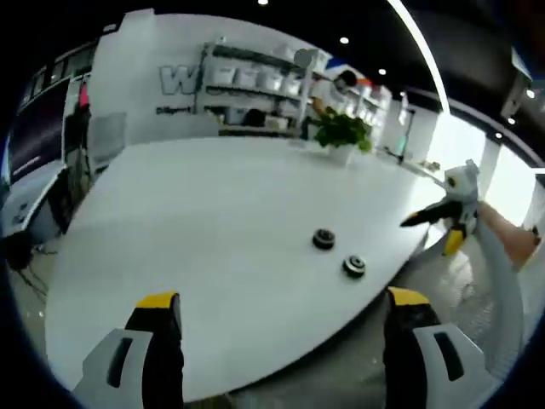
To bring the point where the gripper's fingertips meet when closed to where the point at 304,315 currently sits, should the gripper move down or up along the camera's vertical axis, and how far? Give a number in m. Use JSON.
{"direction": "down", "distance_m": 0.058}

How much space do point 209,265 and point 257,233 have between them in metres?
0.10

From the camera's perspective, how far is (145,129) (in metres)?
1.24

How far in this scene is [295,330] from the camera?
0.510 feet

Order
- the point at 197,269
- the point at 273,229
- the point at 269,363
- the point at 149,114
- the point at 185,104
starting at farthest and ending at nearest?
1. the point at 185,104
2. the point at 149,114
3. the point at 273,229
4. the point at 197,269
5. the point at 269,363

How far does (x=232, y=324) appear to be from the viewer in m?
0.15

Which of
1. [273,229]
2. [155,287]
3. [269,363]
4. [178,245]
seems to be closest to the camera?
[269,363]

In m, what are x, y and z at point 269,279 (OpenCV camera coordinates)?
(-0.011, 0.086, 0.211)

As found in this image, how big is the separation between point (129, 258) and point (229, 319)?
16.3 cm

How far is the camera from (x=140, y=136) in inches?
49.07

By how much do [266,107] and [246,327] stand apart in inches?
81.43

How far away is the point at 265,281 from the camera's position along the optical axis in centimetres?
20.7

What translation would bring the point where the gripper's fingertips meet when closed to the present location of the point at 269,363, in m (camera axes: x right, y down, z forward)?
(-0.012, 0.083, 0.006)

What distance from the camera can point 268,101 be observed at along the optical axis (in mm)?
1762

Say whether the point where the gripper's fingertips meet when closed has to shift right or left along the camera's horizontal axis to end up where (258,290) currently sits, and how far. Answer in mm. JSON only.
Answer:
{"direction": "left", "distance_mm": 27}

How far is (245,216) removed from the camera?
1.045 ft

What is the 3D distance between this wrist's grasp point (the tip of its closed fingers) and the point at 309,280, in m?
0.11

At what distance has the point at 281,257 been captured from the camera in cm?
24.6

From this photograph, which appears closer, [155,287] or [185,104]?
[155,287]

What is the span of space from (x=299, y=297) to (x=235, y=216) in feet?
0.60

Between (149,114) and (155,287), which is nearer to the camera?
(155,287)

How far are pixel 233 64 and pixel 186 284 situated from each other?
1.90 m

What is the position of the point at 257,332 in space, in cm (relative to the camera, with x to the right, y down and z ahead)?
(-2.0, 12.2, 14.8)

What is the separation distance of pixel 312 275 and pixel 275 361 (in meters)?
0.12

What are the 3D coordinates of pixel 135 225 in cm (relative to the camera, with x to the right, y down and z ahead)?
(-24.2, 2.8, 23.7)

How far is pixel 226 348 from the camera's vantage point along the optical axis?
12.7cm
